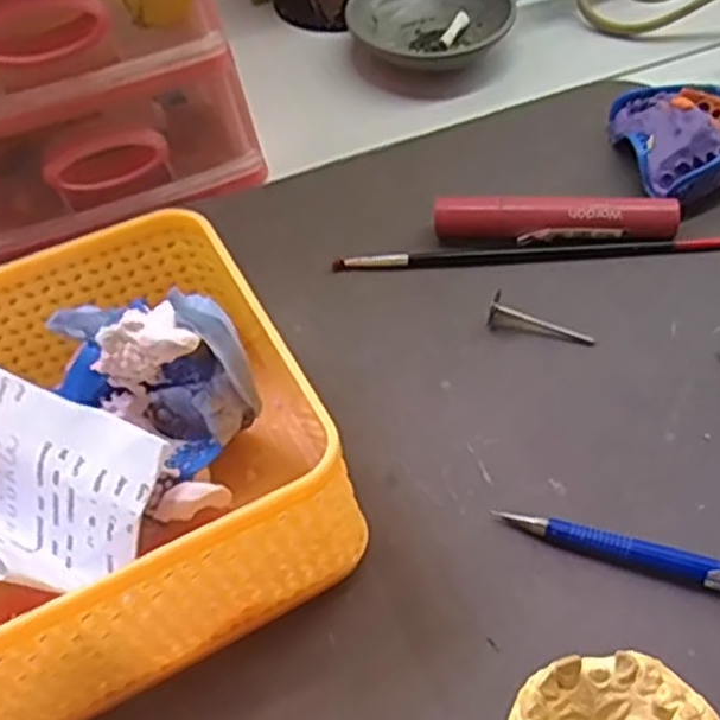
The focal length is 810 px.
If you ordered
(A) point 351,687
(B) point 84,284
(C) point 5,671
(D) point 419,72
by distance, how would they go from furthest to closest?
(D) point 419,72 > (B) point 84,284 > (A) point 351,687 > (C) point 5,671

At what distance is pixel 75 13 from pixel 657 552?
0.291m

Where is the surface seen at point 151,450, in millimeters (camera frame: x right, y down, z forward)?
(-59, 28, 255)

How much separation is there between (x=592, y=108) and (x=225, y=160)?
0.617ft

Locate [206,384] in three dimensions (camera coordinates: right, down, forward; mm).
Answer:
(-46, 9, 273)

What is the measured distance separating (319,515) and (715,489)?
0.140m

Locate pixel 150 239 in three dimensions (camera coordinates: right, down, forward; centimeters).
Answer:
(-7.0, -4.0, 30.8)

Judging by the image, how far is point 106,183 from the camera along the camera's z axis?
387 millimetres

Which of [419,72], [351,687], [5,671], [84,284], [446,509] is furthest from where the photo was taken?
[419,72]

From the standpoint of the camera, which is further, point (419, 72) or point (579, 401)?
point (419, 72)

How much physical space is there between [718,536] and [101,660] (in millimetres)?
194

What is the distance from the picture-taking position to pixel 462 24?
464 mm

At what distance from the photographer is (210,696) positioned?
9.90 inches

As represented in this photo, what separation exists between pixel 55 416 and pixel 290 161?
0.200m

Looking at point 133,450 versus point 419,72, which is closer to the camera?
point 133,450

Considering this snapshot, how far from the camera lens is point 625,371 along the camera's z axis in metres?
0.307

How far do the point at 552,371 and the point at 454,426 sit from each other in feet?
0.152

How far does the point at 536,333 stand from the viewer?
0.323m

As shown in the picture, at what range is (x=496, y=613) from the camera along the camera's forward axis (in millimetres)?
252

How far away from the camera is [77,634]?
0.224 metres

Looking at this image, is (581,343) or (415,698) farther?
(581,343)

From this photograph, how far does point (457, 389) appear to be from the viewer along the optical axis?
315 mm

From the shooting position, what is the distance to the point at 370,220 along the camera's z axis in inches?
15.14
